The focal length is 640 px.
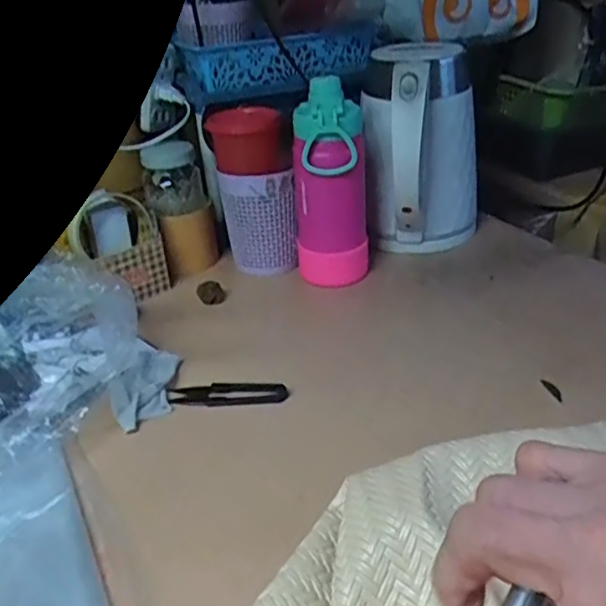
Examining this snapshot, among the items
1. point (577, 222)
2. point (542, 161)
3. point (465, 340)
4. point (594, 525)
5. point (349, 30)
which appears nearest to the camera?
point (594, 525)

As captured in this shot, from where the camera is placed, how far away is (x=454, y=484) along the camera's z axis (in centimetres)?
34.9

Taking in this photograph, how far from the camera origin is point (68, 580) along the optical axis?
38.6 cm

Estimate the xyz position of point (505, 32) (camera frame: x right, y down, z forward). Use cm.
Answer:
(28.1, -37.4, 88.1)

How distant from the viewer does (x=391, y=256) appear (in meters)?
0.747

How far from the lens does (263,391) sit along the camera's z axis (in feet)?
1.744

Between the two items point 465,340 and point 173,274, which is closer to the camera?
point 465,340

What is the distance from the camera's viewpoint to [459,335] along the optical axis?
59.8cm

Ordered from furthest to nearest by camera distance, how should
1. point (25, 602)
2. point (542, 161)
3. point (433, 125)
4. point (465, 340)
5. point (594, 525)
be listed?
point (542, 161) > point (433, 125) > point (465, 340) > point (25, 602) > point (594, 525)

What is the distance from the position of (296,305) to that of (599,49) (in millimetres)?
624

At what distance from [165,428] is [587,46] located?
0.824 meters

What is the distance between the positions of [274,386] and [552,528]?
352 millimetres

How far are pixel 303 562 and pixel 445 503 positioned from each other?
0.269 feet

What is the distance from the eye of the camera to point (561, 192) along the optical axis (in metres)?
0.922

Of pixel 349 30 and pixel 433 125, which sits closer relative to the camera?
pixel 433 125

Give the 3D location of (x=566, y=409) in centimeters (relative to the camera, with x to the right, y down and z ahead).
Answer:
(20.6, 8.4, 49.9)

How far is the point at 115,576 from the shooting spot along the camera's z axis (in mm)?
388

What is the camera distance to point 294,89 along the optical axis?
75.4 cm

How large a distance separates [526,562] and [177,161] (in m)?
0.586

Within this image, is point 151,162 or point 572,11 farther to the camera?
point 572,11

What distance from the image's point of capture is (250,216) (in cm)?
68.1

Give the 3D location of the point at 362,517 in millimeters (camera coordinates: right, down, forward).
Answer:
(31, 112, 334)

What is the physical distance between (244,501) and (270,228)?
33.0 cm
